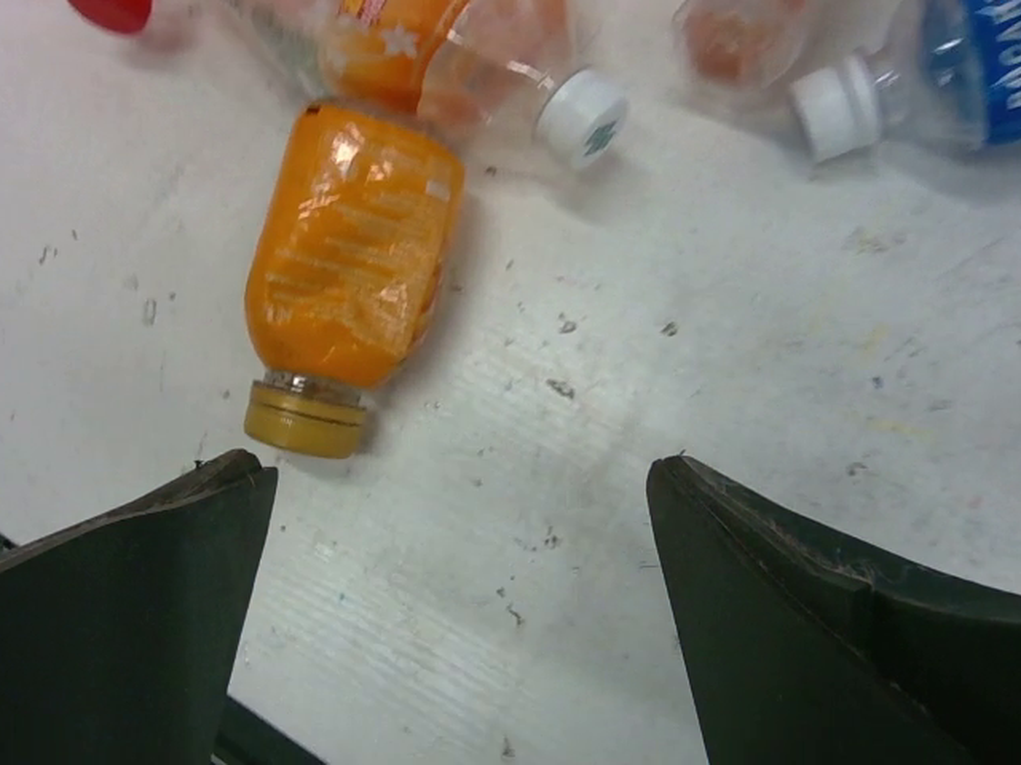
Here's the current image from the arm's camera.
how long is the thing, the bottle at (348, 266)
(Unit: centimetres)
11.4 cm

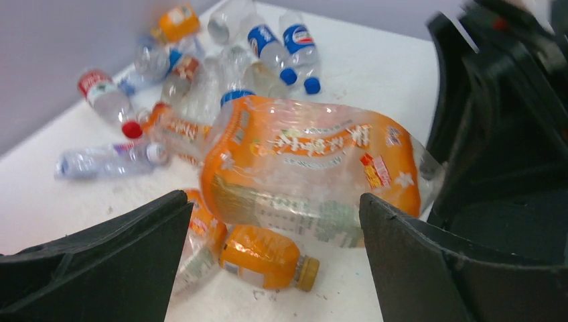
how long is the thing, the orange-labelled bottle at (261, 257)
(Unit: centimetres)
11.4 cm

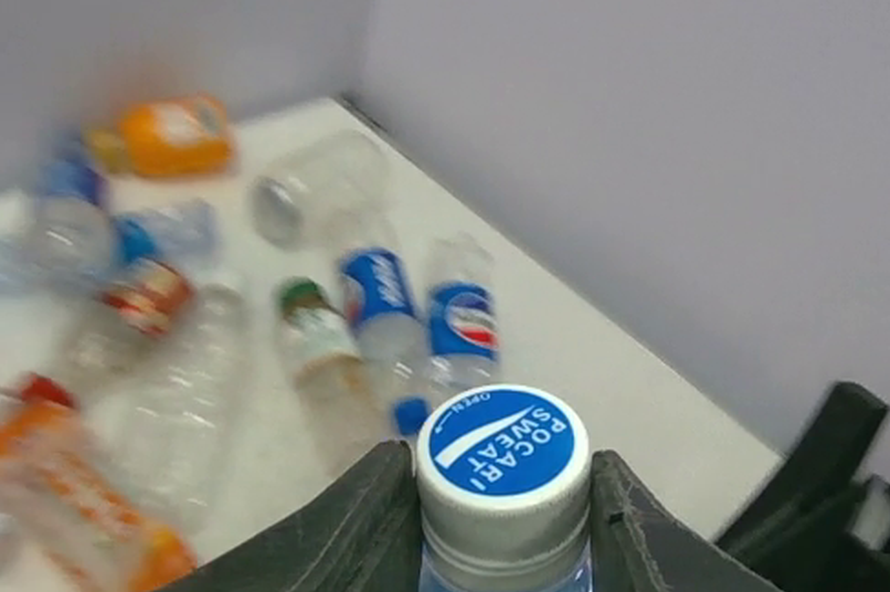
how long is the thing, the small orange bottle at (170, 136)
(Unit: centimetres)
11.8 cm

